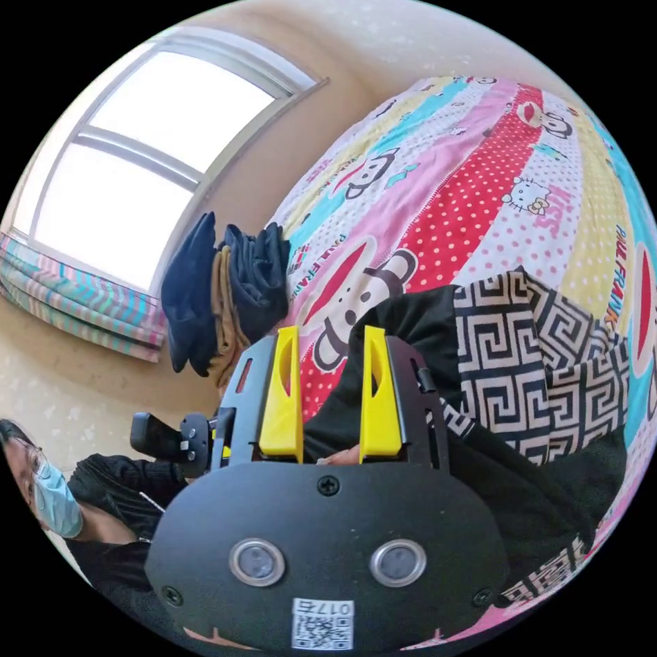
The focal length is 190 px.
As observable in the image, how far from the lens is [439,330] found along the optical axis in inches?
6.49

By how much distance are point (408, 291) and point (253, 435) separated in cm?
21.3

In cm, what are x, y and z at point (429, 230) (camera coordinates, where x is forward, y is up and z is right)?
(21.7, 12.8, 13.1)

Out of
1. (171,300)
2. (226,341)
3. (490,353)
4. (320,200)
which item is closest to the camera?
(490,353)

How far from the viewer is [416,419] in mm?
65

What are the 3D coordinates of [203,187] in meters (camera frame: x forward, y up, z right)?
(0.737, 0.746, -0.651)

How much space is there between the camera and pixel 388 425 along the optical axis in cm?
6.4

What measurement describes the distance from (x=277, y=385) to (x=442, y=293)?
0.575ft

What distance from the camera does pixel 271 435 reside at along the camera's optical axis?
0.200 ft

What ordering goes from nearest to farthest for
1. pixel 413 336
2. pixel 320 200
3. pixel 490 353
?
pixel 490 353
pixel 413 336
pixel 320 200

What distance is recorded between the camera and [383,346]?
9.7 cm

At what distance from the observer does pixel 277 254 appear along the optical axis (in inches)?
16.41

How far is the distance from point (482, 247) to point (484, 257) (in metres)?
0.01

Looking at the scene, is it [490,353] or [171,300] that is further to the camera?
[171,300]

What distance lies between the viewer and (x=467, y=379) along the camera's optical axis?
0.454 ft

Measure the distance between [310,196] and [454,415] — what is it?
1.946 feet

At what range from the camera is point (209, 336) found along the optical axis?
33.4cm

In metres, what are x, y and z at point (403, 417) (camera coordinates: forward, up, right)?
(0.065, -0.033, 0.028)

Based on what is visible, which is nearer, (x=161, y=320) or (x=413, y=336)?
(x=413, y=336)

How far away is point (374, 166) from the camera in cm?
35.4

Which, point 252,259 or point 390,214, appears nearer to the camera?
point 390,214

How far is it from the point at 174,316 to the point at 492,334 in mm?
407

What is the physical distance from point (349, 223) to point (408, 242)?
5.63 inches
